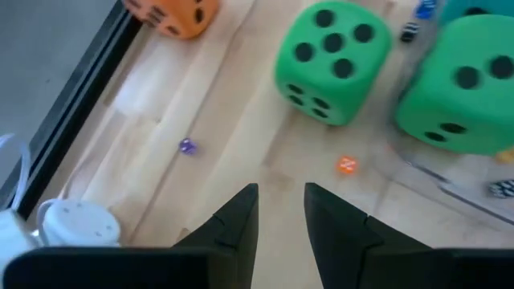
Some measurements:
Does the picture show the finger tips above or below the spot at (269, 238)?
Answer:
above
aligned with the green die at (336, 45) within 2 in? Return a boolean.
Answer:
false
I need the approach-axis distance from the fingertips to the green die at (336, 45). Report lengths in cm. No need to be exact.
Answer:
12 cm
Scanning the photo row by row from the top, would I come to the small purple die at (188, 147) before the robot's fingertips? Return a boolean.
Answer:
true
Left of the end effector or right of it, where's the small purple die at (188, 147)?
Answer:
left
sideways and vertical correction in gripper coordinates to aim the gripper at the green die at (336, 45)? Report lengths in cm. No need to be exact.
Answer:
5 cm to the right / 6 cm up
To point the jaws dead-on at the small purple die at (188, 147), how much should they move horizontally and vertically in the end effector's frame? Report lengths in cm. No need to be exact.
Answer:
9 cm to the left / 4 cm down
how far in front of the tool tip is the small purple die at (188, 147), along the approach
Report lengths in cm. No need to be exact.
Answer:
17 cm
